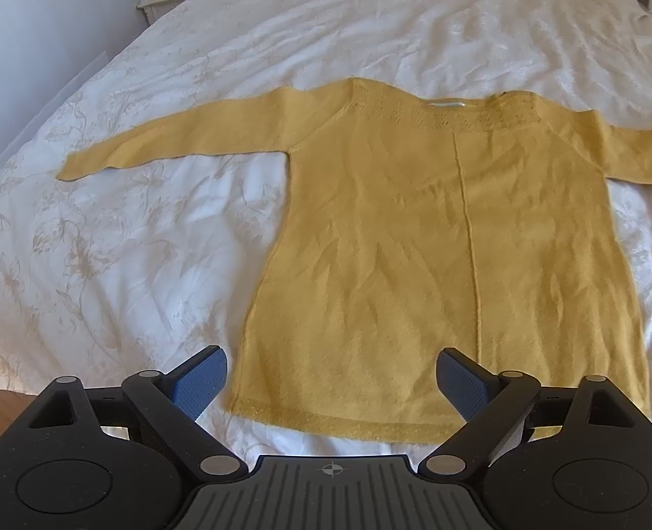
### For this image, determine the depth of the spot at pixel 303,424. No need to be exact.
About 30 centimeters

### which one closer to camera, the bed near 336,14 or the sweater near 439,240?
The sweater

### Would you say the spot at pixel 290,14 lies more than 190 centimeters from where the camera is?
No

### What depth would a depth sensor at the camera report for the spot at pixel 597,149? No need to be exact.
About 43 centimeters

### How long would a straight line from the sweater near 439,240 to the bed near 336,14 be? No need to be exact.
About 66 centimeters

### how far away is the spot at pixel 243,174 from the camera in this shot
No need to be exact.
About 47 centimeters

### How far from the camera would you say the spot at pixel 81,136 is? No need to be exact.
About 56 centimeters

